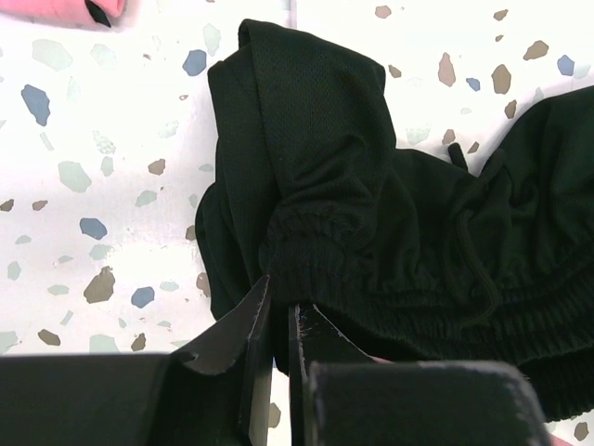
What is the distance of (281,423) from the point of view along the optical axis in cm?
26.2

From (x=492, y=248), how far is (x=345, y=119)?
0.141 meters

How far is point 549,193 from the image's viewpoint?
226mm

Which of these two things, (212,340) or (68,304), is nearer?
(212,340)

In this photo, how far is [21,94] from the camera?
0.640 feet

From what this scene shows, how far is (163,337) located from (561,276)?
0.839ft

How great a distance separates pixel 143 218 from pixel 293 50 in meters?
0.134

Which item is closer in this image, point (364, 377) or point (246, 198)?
point (364, 377)

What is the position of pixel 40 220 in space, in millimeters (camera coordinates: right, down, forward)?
(-153, -3, 209)

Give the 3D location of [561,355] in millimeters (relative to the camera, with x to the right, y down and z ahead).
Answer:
(150, 75, 208)

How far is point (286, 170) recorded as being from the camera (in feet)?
0.502

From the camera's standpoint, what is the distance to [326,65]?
151 mm

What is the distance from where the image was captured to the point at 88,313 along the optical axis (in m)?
0.224

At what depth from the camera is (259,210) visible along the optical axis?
0.514 ft

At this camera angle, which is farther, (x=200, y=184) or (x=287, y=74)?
(x=200, y=184)

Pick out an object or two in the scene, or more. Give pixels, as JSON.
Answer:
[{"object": "black mesh shorts", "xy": [390, 232]}]

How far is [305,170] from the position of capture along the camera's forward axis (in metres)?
0.156

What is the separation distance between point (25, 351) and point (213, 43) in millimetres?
219
